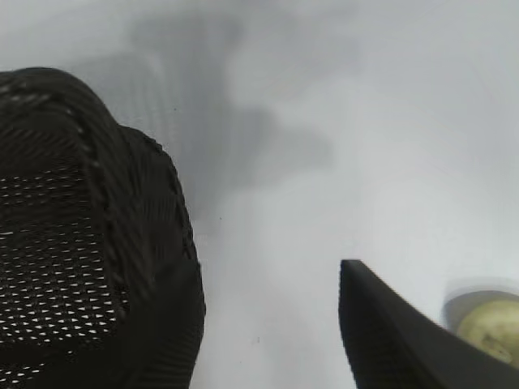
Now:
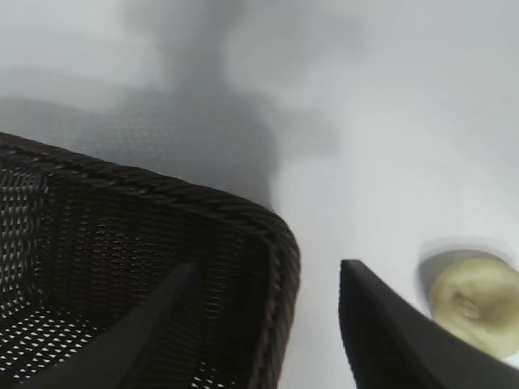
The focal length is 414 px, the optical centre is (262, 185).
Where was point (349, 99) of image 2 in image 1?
[377, 134]
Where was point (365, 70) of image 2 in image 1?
[394, 107]
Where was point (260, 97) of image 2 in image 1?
[288, 128]
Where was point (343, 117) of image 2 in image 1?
[371, 151]
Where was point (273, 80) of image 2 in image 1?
[302, 112]
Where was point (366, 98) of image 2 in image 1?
[395, 134]
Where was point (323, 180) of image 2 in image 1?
[349, 213]
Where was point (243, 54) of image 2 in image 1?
[273, 86]
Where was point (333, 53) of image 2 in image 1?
[363, 89]
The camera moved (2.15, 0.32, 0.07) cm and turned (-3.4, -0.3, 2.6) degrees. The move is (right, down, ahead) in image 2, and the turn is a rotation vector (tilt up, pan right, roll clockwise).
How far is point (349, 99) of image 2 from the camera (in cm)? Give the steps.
Match in image 1: (377, 134)
Lens distortion: small
With the camera's turn undone = (377, 134) rotated by (3.4, 0.3, -2.6) degrees = (377, 103)
Disparity in x = 377 - 349 = 28 px
Pixels from centre = 377 - 262 = 115 px
Depth = (focal length · move right - pixels from centre · move ahead) / disparity = (414 · 2.15 - 115 · 0.07) / 28 = (890.1 - 8.05) / 28 = 882.05 / 28 = 31.5 cm
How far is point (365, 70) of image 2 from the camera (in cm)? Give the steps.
Match in image 1: (394, 107)
Lens distortion: small
With the camera's turn undone = (394, 107) rotated by (3.4, 0.3, -2.6) degrees = (394, 75)
Disparity in x = 394 - 365 = 29 px
Pixels from centre = 394 - 262 = 132 px
Depth = (focal length · move right - pixels from centre · move ahead) / disparity = (414 · 2.15 - 132 · 0.07) / 29 = (890.1 - 9.24) / 29 = 880.86 / 29 = 30.4 cm
